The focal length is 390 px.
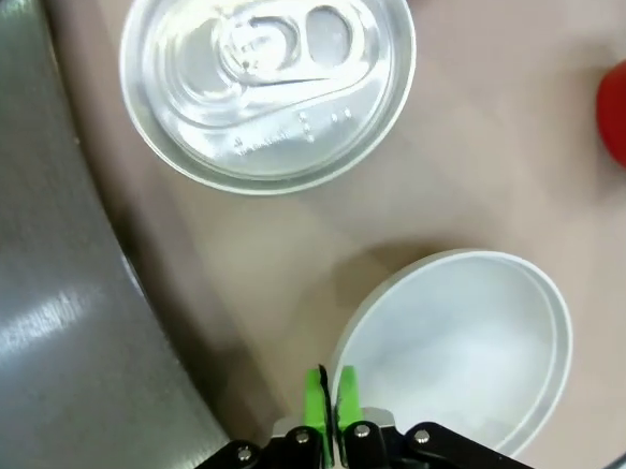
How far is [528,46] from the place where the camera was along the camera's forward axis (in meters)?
0.161

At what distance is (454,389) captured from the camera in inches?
6.97

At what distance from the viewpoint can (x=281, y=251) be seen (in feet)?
0.584

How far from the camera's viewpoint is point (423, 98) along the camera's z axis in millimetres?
166

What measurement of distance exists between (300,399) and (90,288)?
0.406 ft

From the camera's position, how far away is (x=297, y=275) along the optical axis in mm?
180

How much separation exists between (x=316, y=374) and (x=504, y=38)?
0.588 ft

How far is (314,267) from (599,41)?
0.207m

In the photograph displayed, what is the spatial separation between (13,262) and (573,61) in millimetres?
329

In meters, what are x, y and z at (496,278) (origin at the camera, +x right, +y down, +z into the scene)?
(0.082, 0.020, 0.161)

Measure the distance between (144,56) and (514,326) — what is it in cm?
19.3

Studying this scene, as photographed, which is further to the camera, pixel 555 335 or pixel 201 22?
pixel 555 335

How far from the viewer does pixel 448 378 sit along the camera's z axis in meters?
0.177

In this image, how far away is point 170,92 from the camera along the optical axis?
117 millimetres

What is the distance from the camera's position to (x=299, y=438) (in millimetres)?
109

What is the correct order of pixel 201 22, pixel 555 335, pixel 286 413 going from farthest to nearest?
1. pixel 286 413
2. pixel 555 335
3. pixel 201 22

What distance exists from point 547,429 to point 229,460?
0.214 metres

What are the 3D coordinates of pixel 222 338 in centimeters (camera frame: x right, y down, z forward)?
(-4.5, 5.2, 18.6)

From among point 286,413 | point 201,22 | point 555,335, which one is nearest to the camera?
point 201,22

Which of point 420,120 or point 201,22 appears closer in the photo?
point 201,22

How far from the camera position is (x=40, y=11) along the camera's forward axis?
151 millimetres

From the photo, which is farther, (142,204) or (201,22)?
(142,204)

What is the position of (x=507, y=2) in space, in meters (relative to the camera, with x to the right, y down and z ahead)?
(0.099, -0.119, 0.157)
